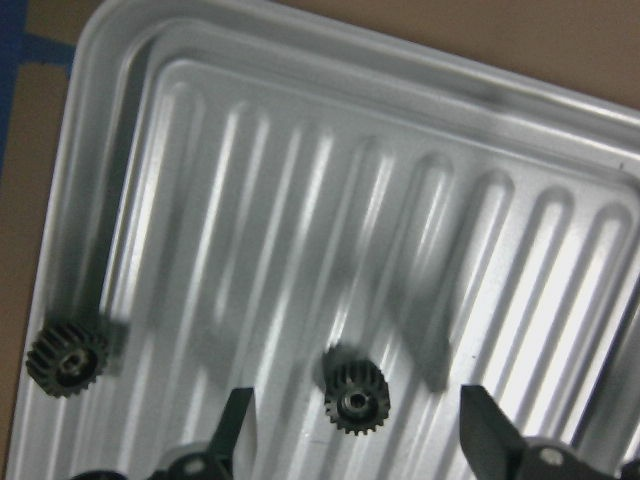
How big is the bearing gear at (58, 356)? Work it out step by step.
Physical size ≈ 2.1 cm
Edge pixels: (33, 344), (97, 375)
Size in the image = √((97 − 33)² + (375 − 344)²) = 71 px
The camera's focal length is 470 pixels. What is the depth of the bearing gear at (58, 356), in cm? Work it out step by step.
Depth = focal length × physical size ÷ size in the image = 470 × 2.1 ÷ 71 = 13.9 cm
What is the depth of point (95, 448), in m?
0.167
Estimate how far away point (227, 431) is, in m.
0.124
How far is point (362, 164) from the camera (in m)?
0.148
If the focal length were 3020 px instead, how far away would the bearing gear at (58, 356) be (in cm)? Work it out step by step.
Depth = focal length × physical size ÷ size in the image = 3020 × 2.1 ÷ 71 = 89.3 cm
